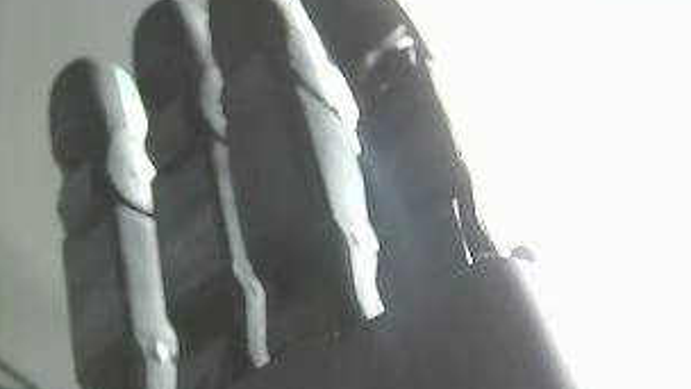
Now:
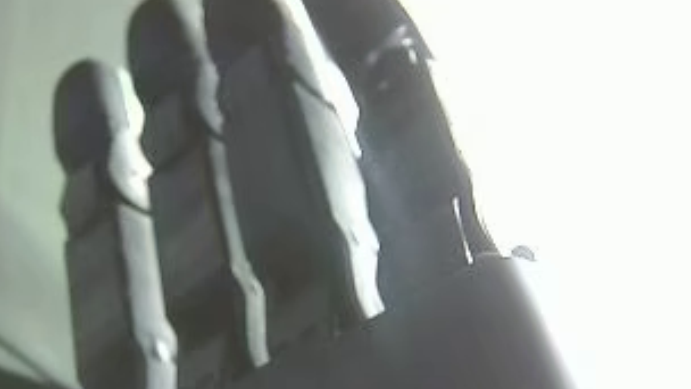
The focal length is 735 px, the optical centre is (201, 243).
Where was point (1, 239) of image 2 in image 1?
out of view
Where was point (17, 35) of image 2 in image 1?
[4, 54]
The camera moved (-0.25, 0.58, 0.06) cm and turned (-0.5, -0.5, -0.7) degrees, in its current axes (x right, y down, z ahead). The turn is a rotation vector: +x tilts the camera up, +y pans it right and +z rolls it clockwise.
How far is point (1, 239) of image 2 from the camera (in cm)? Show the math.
Same point in image 1: out of view, so can't triangulate
Estimated depth ≈ 52.7 cm
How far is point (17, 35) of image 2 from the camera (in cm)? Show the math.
Same point in image 1: (4, 54)
Lens distortion: small
Corrected for the turn = (4, 54) rotated by (0.5, 0.5, 0.7) degrees = (13, 45)
Disparity in y = 45 - 35 = 10 px
Pixels from centre = 45 - 243 = -198 px
Depth = (focal length × move down - pixels from centre × move ahead) / disparity = (735 × 0.58 - (-198) × 0.06) / 10 = (426.3 - (-11.88)) / 10 = 438.18 / 10 = 43.8 cm
